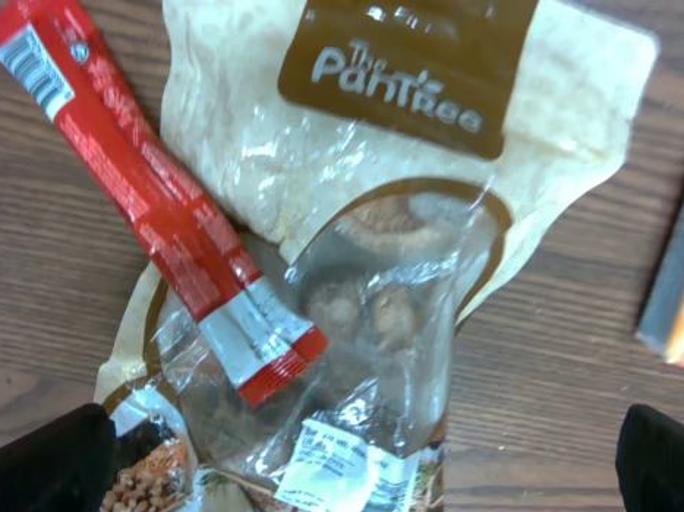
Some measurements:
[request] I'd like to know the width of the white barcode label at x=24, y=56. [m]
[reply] 0.013 m
